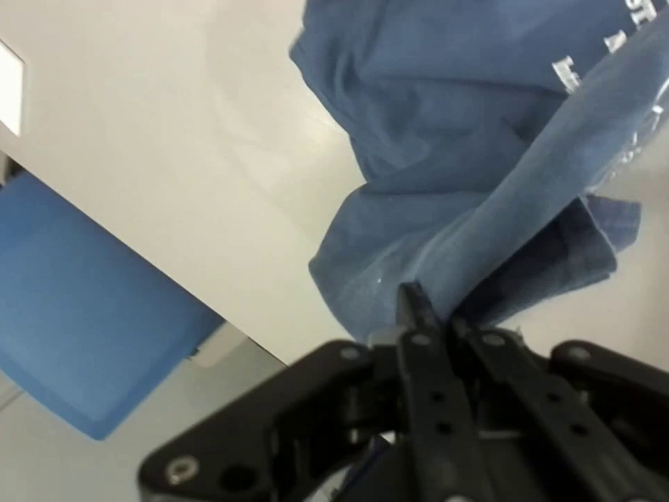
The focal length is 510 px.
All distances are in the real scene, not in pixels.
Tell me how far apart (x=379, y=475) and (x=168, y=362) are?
0.83 metres

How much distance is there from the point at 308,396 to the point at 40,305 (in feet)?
2.82

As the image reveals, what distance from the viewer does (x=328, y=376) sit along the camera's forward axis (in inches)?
4.36

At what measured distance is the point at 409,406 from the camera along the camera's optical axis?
9.5 cm

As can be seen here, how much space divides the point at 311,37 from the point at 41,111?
46.5cm

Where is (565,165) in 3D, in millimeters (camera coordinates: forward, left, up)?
(160, -72, 27)

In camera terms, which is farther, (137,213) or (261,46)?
(137,213)

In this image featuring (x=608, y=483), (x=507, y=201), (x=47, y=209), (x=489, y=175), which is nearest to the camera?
(x=608, y=483)

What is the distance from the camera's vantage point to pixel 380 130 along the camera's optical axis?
355mm

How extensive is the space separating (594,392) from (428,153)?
0.24m

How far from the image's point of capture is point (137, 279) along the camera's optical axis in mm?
882

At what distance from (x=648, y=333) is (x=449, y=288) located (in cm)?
34.6

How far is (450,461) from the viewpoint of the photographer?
0.08m

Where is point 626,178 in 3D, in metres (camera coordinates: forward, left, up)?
(0.359, -0.204, 0.051)

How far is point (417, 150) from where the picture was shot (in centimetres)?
34.2

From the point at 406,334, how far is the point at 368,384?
0.059 feet

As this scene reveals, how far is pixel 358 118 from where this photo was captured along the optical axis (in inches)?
14.38

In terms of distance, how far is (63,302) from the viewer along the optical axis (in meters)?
0.83

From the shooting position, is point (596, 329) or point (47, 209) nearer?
point (596, 329)

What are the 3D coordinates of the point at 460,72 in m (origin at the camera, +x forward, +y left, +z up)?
(0.318, -0.078, 0.111)

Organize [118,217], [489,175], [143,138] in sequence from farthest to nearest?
[118,217] → [143,138] → [489,175]

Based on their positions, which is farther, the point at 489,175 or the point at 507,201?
the point at 489,175

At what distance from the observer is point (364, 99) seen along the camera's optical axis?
0.36 metres
